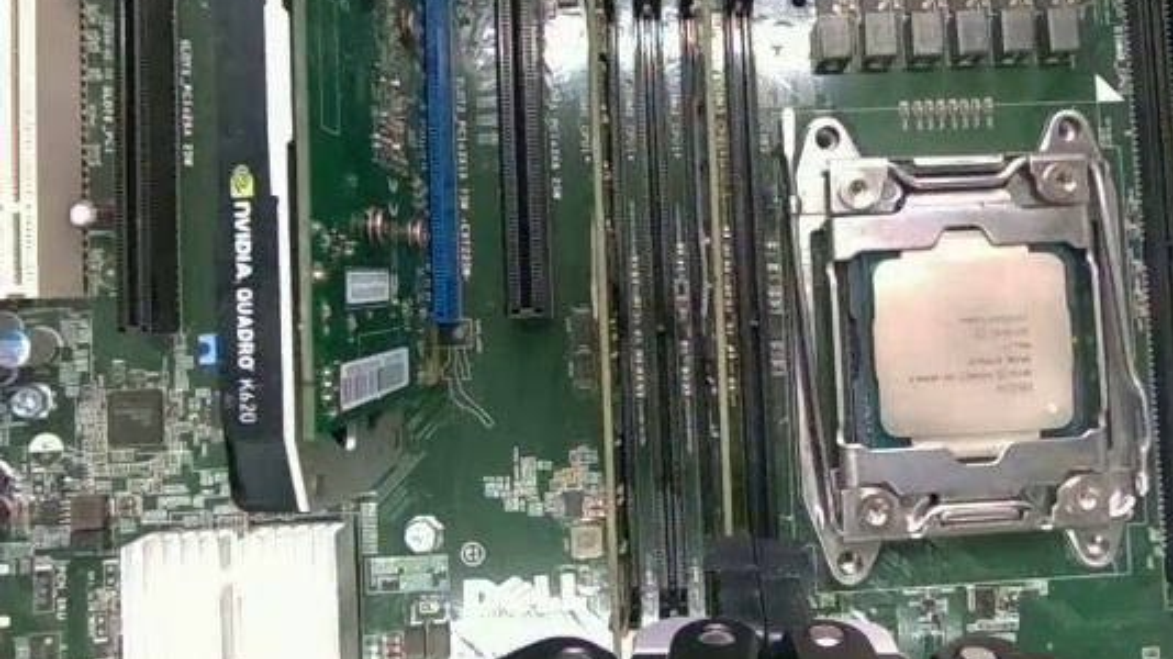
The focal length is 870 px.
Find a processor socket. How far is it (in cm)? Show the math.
Pixel: (978, 339)
Opposite edges: (789, 349), (1129, 325)
Span in pixels = √((1129 - 789)² + (349 - 325)²) = 341 px
Physical span ≈ 7.6 cm
Depth = focal length × physical span / span in pixels = 870 × 7.6 / 341 = 19.4 cm
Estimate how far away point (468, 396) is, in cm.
19.1
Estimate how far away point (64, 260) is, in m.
0.181
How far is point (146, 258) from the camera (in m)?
0.184
